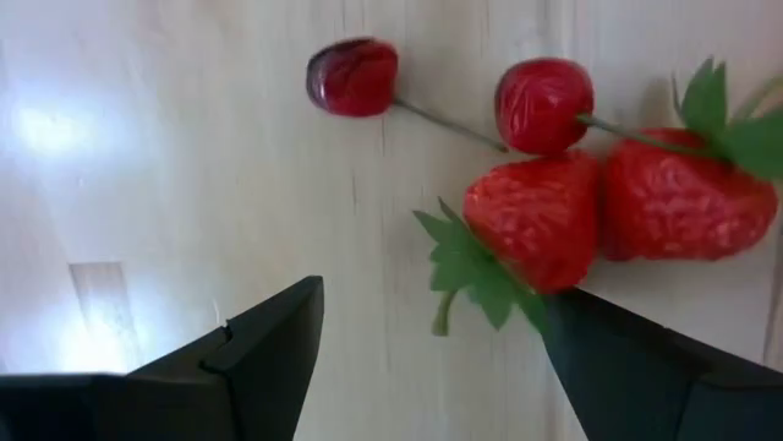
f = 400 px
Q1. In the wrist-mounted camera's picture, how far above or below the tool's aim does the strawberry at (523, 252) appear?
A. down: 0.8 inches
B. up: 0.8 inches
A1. B

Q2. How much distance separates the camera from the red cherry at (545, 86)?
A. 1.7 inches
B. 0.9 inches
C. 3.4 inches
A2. C

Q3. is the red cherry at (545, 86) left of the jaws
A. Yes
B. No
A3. B

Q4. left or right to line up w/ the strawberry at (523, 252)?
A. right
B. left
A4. A

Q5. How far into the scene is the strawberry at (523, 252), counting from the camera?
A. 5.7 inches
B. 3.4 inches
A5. B

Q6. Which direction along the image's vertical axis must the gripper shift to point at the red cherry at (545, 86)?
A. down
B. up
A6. B

